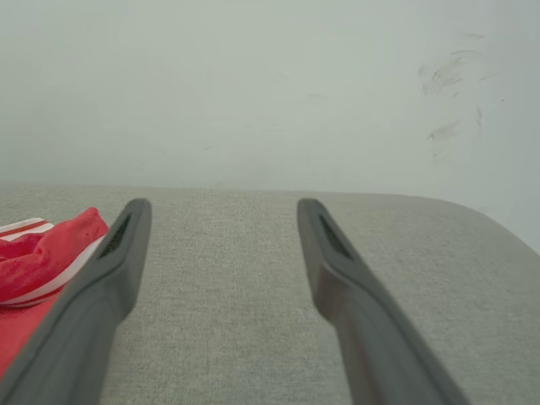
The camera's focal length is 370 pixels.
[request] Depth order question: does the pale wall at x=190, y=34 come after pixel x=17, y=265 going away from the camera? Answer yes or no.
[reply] Yes.
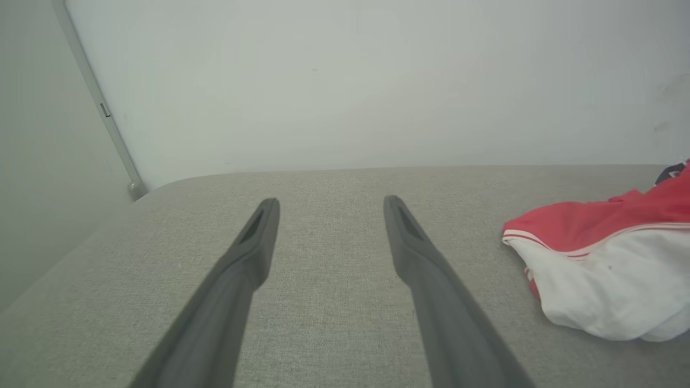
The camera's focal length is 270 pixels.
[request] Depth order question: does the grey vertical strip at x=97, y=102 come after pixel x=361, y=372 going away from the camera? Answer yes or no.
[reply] Yes.
